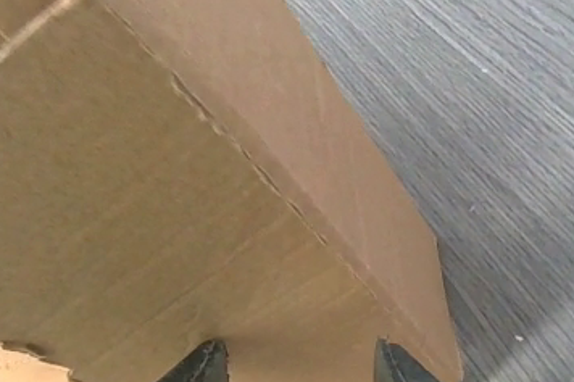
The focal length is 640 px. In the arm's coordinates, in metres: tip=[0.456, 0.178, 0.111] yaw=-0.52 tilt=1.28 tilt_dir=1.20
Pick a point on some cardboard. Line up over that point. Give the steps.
Cardboard: pixel (99, 163)
Going straight down, the gripper lands at: (327, 366)
Error right in the picture ≈ -0.005 m
Error up in the picture ≈ 0.018 m
Picture right, in the arm's axes = (cos(yaw), sin(yaw)) = (cos(-0.52), sin(-0.52)) = (0.868, -0.497)
Picture up, in the arm's axes = (-sin(yaw), cos(yaw)) = (0.497, 0.868)
Move = error right × picture right + error up × picture up = -0.005 × (0.868, -0.497) + 0.018 × (0.497, 0.868) = (0.005, 0.018) m
New position = tip + move = (0.456, 0.178) + (0.005, 0.018) = (0.461, 0.196) m
Distance to move = √(0.005² + 0.018²) = 0.019 m
Lined up to begin with (within 0.02 m)? 0.019 < 0.02, so yes
